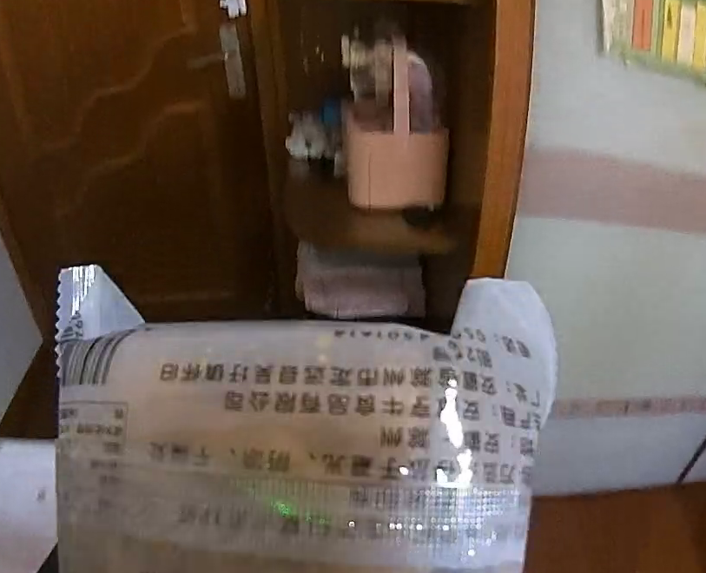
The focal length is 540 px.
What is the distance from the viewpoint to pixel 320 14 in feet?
3.830

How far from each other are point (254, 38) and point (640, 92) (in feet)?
2.876

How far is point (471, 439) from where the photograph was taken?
0.074 meters

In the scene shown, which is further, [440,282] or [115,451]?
[440,282]

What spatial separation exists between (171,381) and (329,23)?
1.282m

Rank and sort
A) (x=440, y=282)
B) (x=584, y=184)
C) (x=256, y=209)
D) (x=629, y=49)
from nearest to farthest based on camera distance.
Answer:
(x=629, y=49), (x=584, y=184), (x=440, y=282), (x=256, y=209)

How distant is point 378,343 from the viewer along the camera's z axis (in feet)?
0.263

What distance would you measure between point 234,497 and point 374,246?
82.9 cm

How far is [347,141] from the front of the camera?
3.050 ft

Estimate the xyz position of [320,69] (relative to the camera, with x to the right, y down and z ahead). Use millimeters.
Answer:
(-60, -544, 1245)

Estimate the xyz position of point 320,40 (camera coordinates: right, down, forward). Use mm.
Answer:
(-57, -607, 1203)

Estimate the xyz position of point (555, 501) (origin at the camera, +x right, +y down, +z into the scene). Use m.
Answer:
(0.556, 0.534, 1.256)

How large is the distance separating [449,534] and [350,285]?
3.658 ft

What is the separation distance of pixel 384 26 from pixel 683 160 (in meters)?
0.548

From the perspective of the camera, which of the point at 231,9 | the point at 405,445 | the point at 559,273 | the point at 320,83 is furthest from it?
the point at 320,83

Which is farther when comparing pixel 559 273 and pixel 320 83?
pixel 320 83

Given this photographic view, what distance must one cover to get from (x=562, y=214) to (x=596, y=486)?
2.723 ft

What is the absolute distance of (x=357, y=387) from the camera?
2.98 inches

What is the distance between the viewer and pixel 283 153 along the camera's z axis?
135.9 centimetres

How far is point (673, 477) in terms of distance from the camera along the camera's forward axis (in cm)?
125.8

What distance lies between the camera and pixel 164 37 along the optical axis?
117.5 cm

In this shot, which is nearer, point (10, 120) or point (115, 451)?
point (115, 451)

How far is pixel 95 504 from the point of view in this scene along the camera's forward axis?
0.074 m
